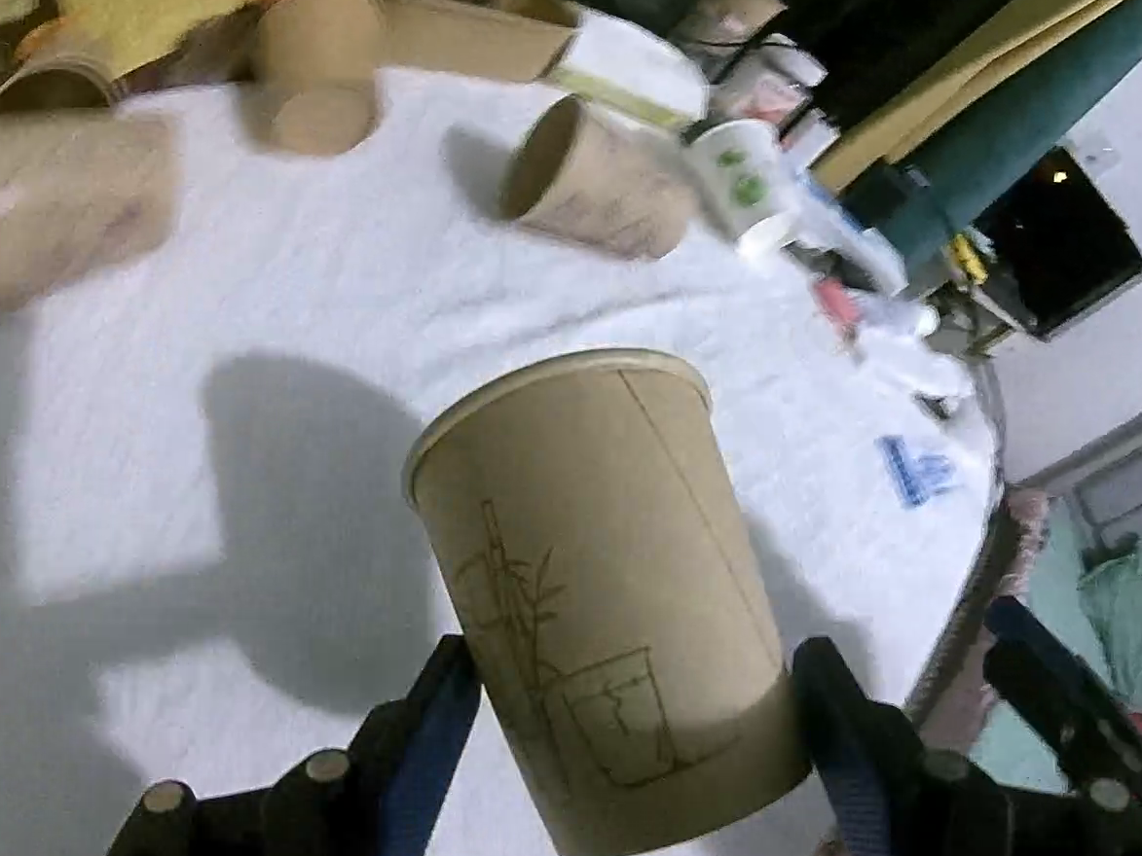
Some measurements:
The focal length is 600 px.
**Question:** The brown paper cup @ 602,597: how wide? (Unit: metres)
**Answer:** 0.056 m

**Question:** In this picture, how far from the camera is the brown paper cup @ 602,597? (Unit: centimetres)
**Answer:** 9.3 cm

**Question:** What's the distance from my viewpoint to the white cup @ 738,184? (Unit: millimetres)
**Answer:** 369 mm

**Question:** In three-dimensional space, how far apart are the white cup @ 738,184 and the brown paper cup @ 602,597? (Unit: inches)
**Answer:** 14.4 in

